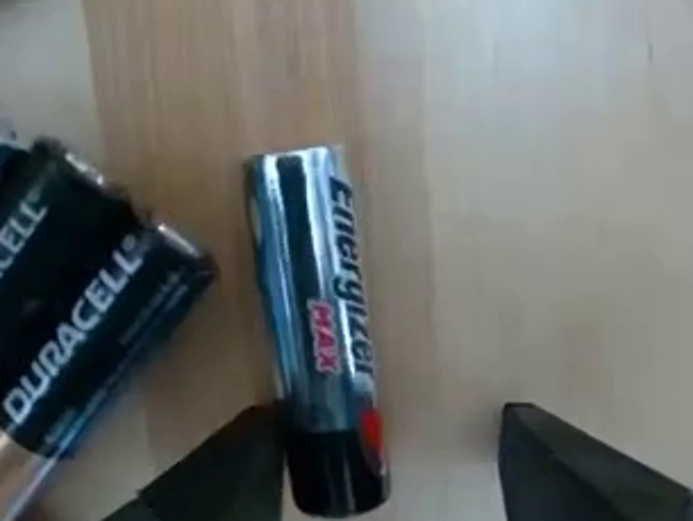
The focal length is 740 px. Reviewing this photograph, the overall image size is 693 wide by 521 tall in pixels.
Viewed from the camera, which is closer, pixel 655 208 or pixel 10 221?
pixel 10 221

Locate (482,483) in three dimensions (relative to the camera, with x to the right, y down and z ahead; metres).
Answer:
(0.021, 0.034, 0.111)

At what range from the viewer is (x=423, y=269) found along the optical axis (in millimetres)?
106

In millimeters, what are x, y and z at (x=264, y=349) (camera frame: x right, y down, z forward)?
(-12, 13, 105)

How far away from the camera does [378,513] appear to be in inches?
4.32

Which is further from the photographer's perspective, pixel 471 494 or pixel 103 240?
pixel 471 494

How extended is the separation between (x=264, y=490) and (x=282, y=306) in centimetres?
2.4

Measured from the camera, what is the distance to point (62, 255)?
8.8cm

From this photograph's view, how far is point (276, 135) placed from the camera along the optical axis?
0.331ft

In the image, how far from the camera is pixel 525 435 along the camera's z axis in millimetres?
98

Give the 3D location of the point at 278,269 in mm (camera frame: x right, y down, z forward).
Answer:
(-9, 1, 93)

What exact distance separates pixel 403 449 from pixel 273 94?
0.176 feet

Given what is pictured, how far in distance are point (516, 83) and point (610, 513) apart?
5.7cm

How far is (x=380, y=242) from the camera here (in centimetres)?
10.4

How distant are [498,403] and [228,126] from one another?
55mm

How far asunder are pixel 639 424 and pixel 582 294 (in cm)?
2.3

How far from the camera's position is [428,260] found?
106mm

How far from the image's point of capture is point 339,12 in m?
0.100

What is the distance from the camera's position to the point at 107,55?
0.097 metres

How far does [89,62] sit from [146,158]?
14mm

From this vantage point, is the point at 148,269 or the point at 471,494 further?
the point at 471,494
